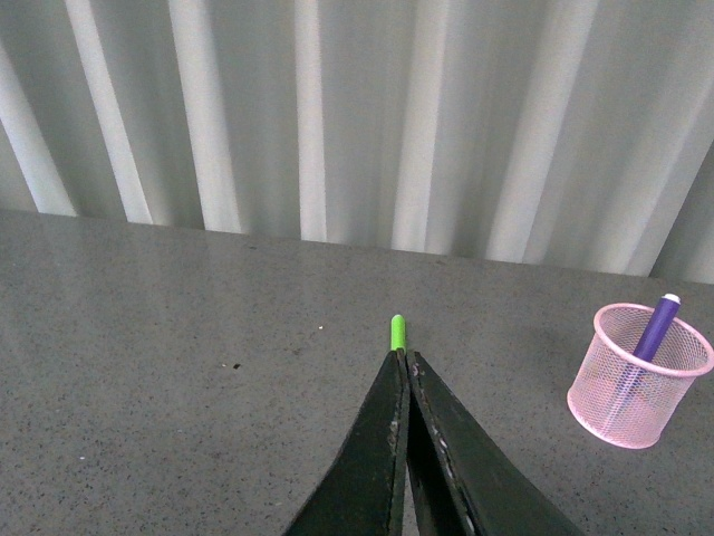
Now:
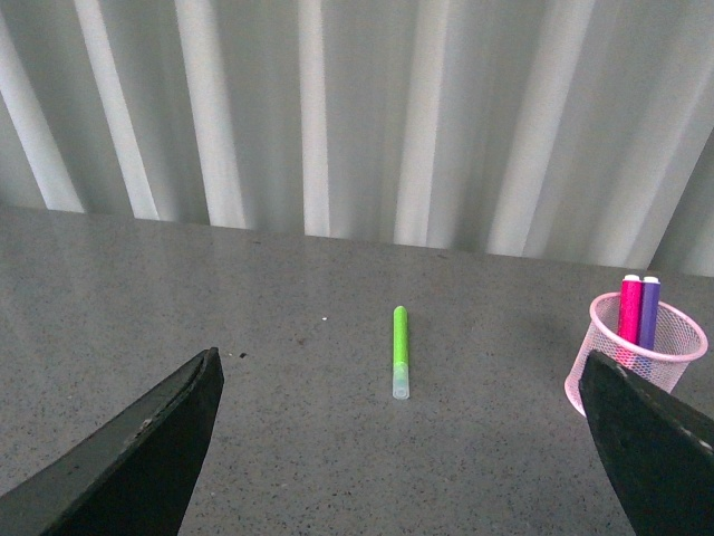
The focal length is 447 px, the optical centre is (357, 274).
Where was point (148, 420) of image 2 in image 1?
on the gripper
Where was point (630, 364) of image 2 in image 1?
[633, 378]
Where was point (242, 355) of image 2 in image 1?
[236, 366]
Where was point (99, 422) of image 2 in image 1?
[87, 437]
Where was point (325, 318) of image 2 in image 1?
[321, 327]
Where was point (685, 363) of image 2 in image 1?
[692, 378]
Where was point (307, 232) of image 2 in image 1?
[303, 237]
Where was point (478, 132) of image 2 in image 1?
[477, 136]
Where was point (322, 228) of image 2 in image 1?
[319, 233]
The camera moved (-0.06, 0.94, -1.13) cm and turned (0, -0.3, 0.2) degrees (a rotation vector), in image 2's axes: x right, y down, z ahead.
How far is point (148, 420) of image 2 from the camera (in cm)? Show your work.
Same point in image 1: it moves with the camera, so can't triangulate
Depth by eye: about 7.3 cm
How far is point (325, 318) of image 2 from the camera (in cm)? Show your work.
Same point in image 1: (321, 327)
Lens distortion: small
Corrected for the turn = (321, 327) rotated by (0, 0.3, -0.2) degrees = (324, 327)
Shift in y = 327 - 318 = 9 px, too small to triangulate
Depth by eye: about 52.4 cm
